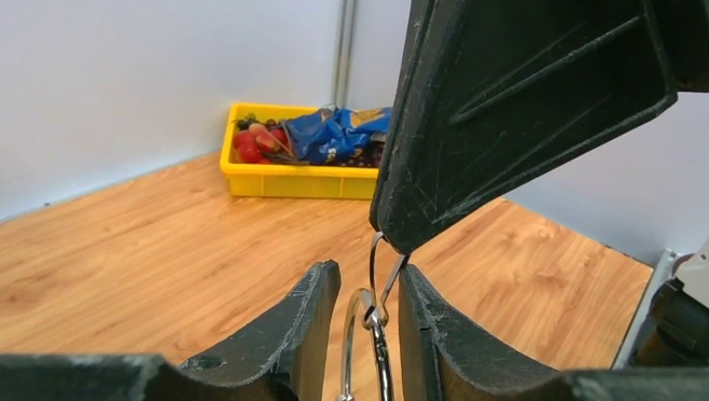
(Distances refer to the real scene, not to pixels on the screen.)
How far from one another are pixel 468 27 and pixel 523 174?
0.134 ft

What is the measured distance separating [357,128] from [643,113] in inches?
26.03

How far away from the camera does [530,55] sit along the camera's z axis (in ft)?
0.373

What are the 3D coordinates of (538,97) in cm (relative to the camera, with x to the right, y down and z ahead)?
(4.7, -2.6, 11.7)

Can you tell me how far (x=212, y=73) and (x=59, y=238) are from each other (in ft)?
1.218

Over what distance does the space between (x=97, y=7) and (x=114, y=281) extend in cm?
37.3

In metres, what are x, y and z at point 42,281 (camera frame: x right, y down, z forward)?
(-0.364, 0.095, 0.547)

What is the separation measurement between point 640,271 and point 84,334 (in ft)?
2.500

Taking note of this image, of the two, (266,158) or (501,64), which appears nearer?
(501,64)

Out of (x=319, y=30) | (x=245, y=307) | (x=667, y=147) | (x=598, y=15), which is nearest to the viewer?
(x=598, y=15)

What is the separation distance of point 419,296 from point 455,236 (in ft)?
2.078

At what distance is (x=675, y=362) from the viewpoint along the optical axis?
0.475 m

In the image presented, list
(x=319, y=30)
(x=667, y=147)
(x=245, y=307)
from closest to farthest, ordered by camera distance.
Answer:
(x=245, y=307)
(x=667, y=147)
(x=319, y=30)

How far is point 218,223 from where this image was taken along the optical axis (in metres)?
0.683

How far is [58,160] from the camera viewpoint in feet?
2.247

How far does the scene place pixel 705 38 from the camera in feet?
0.327

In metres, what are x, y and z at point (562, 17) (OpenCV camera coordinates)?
(0.051, -0.044, 0.113)

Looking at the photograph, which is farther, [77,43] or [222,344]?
[77,43]

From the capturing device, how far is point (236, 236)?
0.662 meters

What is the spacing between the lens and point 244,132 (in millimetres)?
782

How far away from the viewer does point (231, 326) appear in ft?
1.719

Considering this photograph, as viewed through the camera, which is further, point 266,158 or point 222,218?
point 266,158

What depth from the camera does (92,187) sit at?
739 mm
